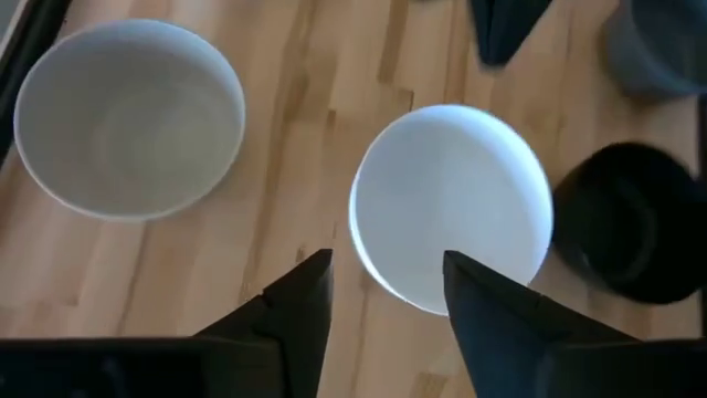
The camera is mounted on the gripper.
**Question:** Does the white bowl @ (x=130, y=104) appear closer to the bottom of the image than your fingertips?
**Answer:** nope

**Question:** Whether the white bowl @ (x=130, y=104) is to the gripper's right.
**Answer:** nope

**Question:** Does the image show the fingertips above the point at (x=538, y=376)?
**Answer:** yep

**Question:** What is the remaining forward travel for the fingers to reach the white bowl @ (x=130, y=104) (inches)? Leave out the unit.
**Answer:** 10.1

